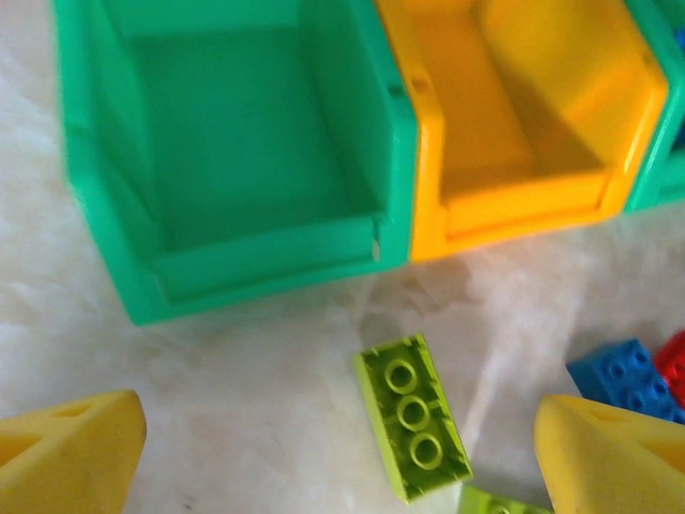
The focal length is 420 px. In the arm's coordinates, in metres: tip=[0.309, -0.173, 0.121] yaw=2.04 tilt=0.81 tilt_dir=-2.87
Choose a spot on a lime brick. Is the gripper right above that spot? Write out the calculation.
Lime brick: pixel (412, 432)
Spot straight below the gripper: (291, 410)
Error right in the image ≈ 0.051 m
Error up in the image ≈ -0.009 m
Image right, in the arm's axes = (cos(yaw), sin(yaw)) = (cos(2.04), sin(2.04)) = (-0.452, 0.892)
Image up, in the arm's axes = (-sin(yaw), cos(yaw)) = (-0.892, -0.452)
Move = error right × image right + error up × image up = 0.051 × (-0.452, 0.892) + (-0.009) × (-0.892, -0.452) = (-0.015, 0.050) m
Target = tip + move = (0.309, -0.173) + (-0.015, 0.050) = (0.294, -0.123) m
Distance to move = √((-0.015)² + 0.050²) = 0.052 m
Lined up (within 0.02 m)? 0.052 ≥ 0.02, so no
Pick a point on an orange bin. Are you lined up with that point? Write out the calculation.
Orange bin: pixel (526, 199)
Spot straight below the gripper: (291, 410)
Error right in the image ≈ 0.102 m
Error up in the image ≈ 0.093 m
Image right, in the arm's axes = (cos(yaw), sin(yaw)) = (cos(2.04), sin(2.04)) = (-0.452, 0.892)
Image up, in the arm's axes = (-sin(yaw), cos(yaw)) = (-0.892, -0.452)
Move = error right × image right + error up × image up = 0.102 × (-0.452, 0.892) + 0.093 × (-0.892, -0.452) = (-0.129, 0.049) m
Target = tip + move = (0.309, -0.173) + (-0.129, 0.049) = (0.180, -0.124) m
Distance to move = √((-0.129)² + 0.049²) = 0.138 m
Lined up (within 0.02 m)? 0.138 ≥ 0.02, so no
